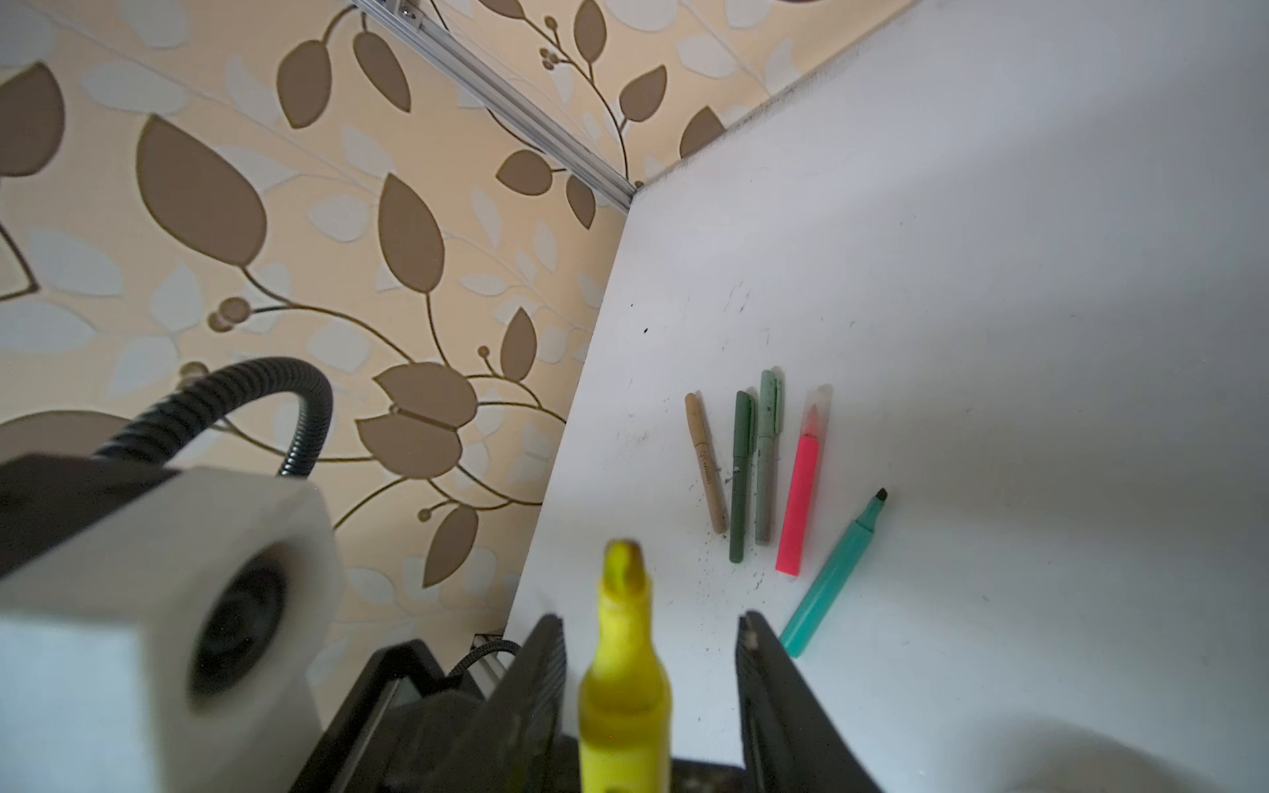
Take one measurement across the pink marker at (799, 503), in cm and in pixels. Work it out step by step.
Actual size ≈ 13.5 cm
Edge pixels: (786, 573), (821, 386)
Size in pixels = √((821 - 786)² + (573 - 386)²) = 190 px
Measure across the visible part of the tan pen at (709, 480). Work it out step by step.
Actual size ≈ 13.7 cm
Edge pixels: (689, 393), (722, 532)
Size in pixels = √((722 - 689)² + (532 - 393)²) = 143 px
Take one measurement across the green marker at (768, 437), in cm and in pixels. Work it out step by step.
Actual size ≈ 13.4 cm
Edge pixels: (762, 545), (772, 371)
Size in pixels = √((772 - 762)² + (545 - 371)²) = 174 px
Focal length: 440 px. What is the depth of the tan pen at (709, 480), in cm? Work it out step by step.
Distance from the camera = focal length × actual size / size in pixels = 440 × 13.7 / 143 = 42.2 cm
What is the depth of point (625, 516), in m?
0.484
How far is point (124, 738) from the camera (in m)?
0.050
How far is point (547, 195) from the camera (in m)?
0.751
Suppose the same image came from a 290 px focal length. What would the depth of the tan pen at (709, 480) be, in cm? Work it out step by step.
Distance from the camera = focal length × actual size / size in pixels = 290 × 13.7 / 143 = 27.8 cm
